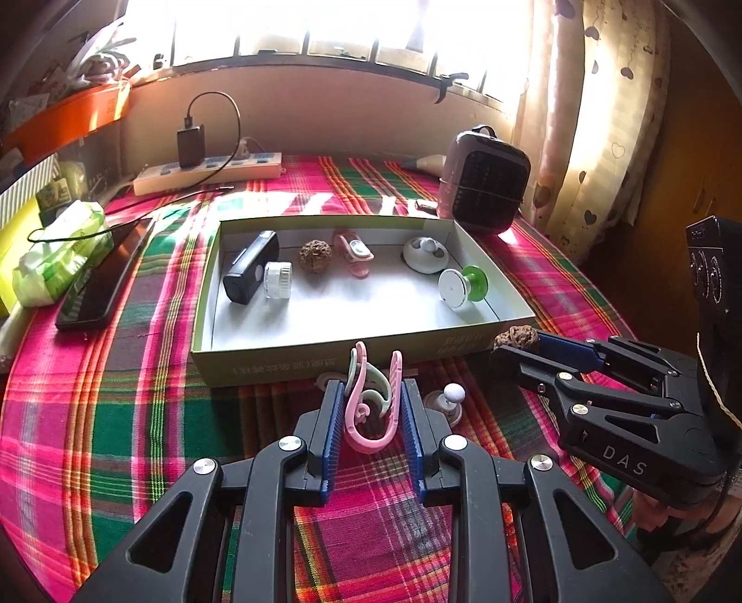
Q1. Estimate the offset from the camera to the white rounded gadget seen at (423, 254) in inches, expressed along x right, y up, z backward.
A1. (2.0, 2.3, -10.4)

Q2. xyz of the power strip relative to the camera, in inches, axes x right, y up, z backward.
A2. (-6.4, 8.8, -14.3)

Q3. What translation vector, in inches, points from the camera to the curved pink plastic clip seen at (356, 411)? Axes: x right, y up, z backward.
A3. (-0.2, -1.5, -4.4)

